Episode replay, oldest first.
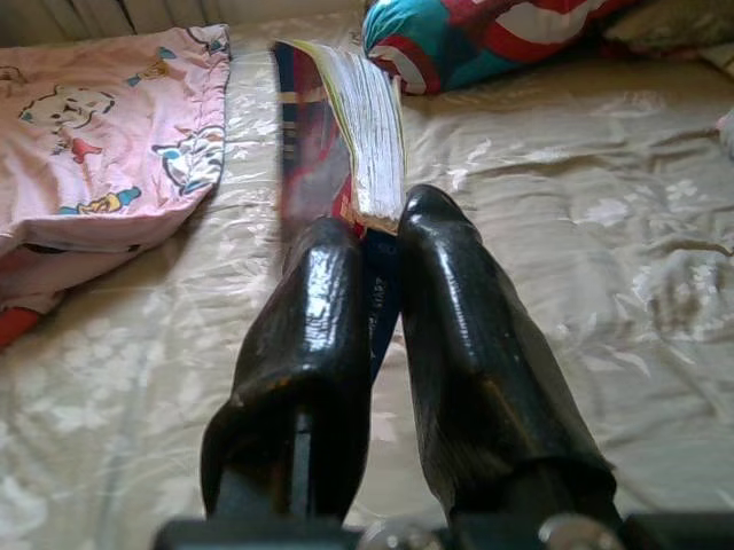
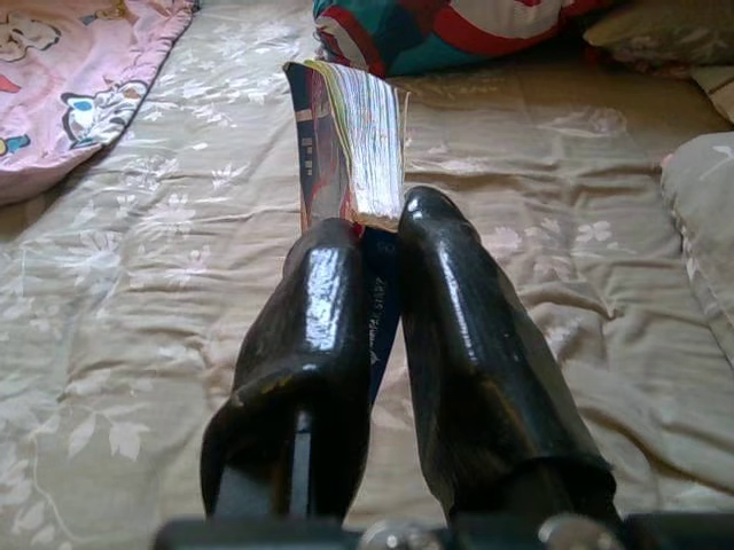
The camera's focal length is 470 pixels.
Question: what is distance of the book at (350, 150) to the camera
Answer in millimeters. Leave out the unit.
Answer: 102

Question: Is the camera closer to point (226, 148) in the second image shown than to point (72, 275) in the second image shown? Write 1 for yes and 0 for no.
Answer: 0

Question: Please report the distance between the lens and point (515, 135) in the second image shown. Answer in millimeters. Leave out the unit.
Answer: 692

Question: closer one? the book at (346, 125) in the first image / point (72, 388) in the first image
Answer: book at (346, 125) in the first image

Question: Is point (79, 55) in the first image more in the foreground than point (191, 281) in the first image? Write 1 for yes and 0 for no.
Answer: 0

